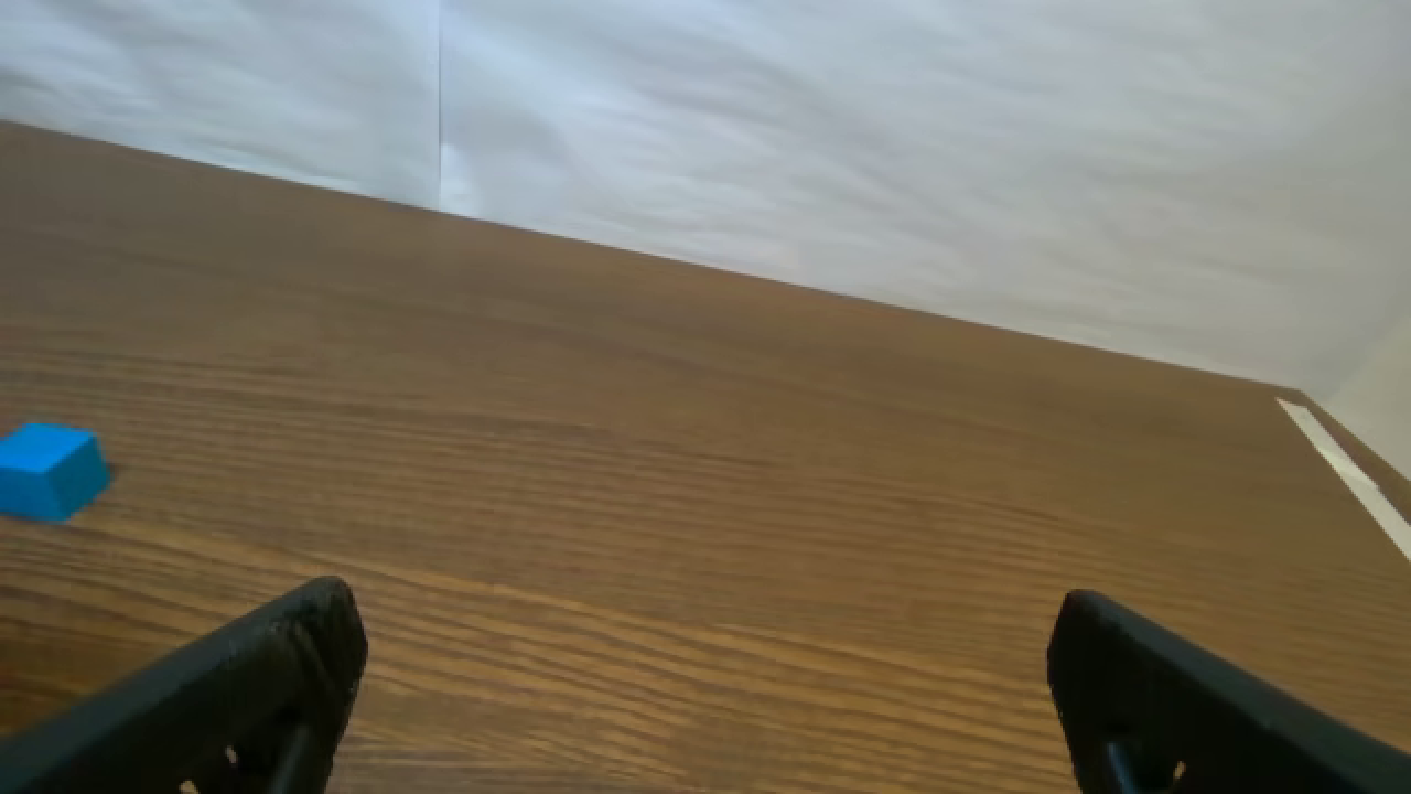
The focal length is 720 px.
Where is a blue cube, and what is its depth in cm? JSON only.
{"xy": [47, 468], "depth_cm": 27.7}
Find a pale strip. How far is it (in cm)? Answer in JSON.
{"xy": [1345, 477], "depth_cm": 54.5}
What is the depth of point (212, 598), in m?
0.271
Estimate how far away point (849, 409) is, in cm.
48.2
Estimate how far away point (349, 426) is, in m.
0.369
